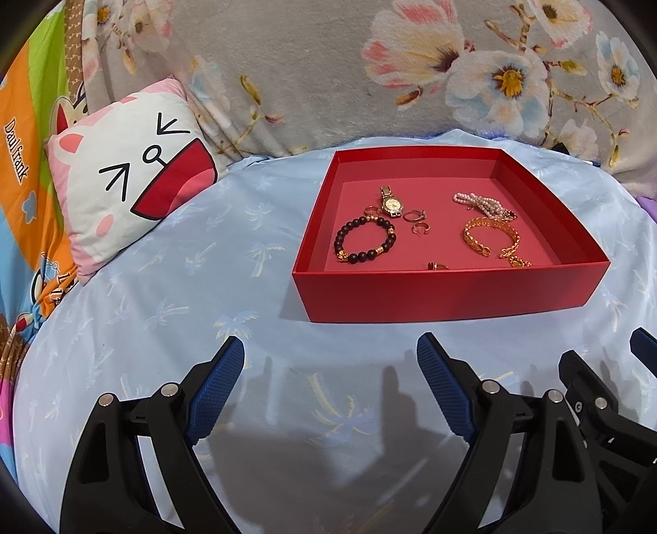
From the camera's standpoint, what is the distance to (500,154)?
26.8 centimetres

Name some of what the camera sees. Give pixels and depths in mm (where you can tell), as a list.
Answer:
- red open box (447, 294): 139 mm
- gold watch (390, 202): 263 mm
- cat-face pillow (127, 189): 308 mm
- gold cuff bracelet (490, 236)
- grey floral blanket (329, 62): 327 mm
- dark bead bracelet (365, 240)

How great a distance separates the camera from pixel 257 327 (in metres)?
0.182

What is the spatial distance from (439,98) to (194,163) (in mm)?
460

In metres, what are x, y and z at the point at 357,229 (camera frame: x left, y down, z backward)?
(-0.030, -0.039, -0.255)

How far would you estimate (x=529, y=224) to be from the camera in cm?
21.5

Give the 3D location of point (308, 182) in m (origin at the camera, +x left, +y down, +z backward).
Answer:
(0.030, -0.122, -0.352)

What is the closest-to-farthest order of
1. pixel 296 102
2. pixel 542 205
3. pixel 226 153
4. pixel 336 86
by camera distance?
pixel 542 205
pixel 336 86
pixel 296 102
pixel 226 153

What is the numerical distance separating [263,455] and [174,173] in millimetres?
440

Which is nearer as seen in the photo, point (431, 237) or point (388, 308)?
point (388, 308)

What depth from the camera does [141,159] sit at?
0.316 meters

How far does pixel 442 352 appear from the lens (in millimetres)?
90

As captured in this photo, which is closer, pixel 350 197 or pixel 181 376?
pixel 181 376

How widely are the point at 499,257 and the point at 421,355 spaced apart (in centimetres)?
14.8

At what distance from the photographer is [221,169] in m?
0.447

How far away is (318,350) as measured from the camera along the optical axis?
0.160 m

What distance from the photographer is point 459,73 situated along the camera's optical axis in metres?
0.291

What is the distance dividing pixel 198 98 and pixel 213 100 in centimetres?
5.2
